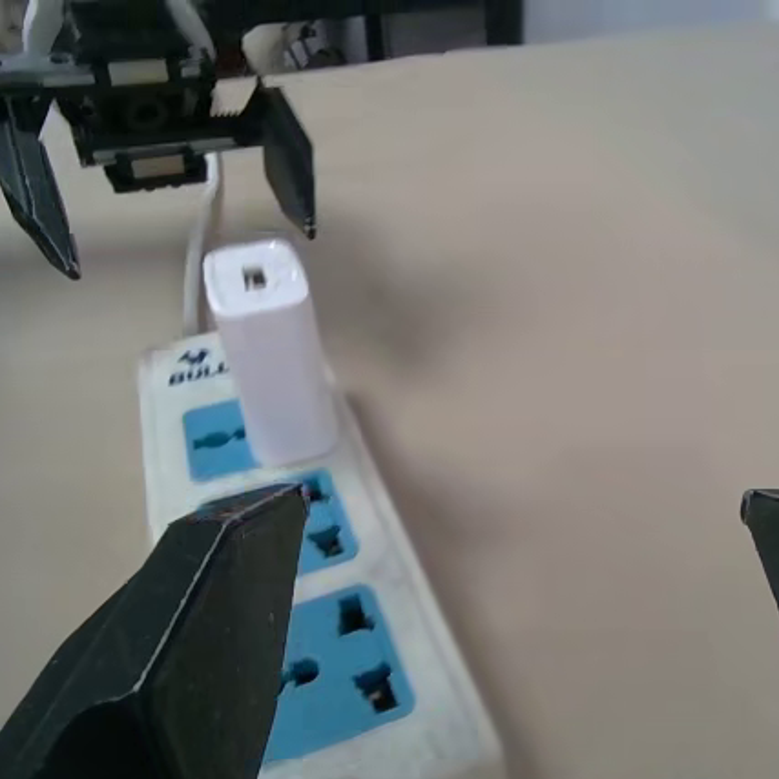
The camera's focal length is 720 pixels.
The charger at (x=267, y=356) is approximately 2.4 centimetres in width.
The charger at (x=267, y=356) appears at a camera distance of 17.9 centimetres.
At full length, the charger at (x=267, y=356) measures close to 6.1 centimetres.
